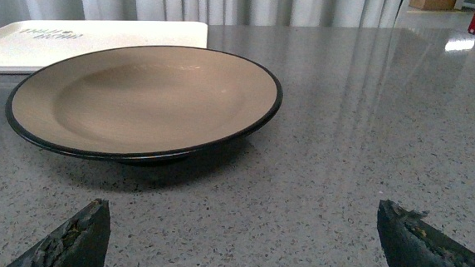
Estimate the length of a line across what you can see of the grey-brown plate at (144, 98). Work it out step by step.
Actual span ≈ 20.3 cm
Opposite edges: (6, 105), (280, 105)
Span in pixels = 280 - 6 = 274 px
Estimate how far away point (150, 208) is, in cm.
22.1
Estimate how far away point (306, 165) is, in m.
0.265
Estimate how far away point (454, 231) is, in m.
0.205
